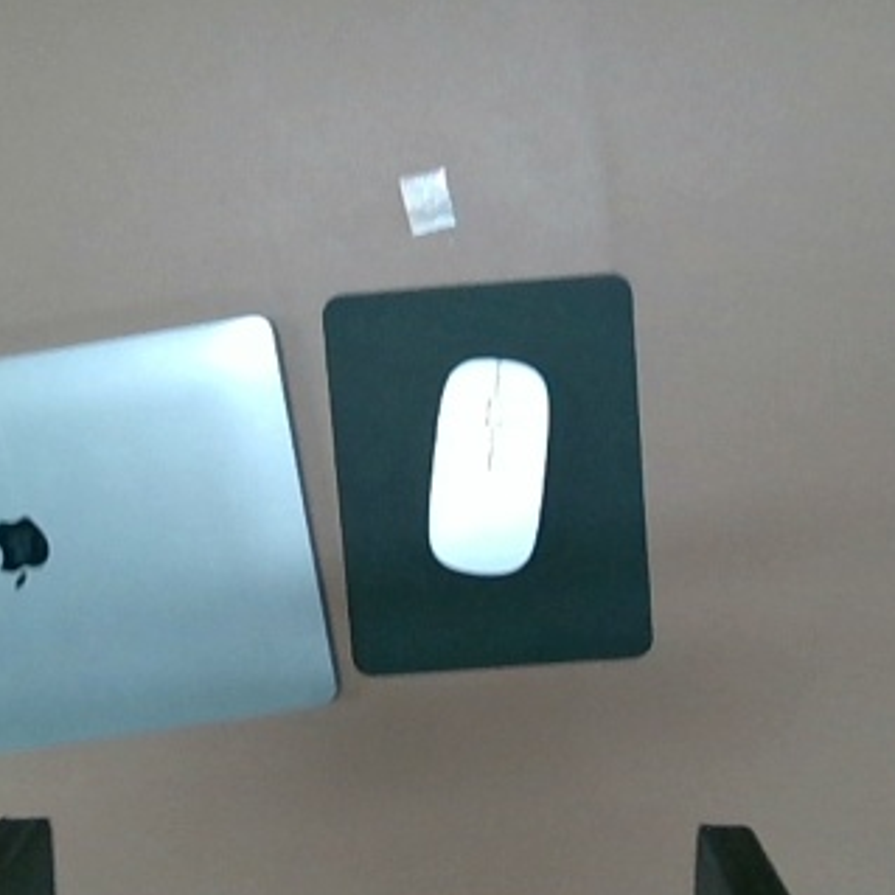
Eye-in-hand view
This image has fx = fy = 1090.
Operator: The mouse less wide than 0.1 m? Return a boolean.
Robot: True
Operator: longest dimension the mouse
Give it in m.
Robot: 0.115 m.
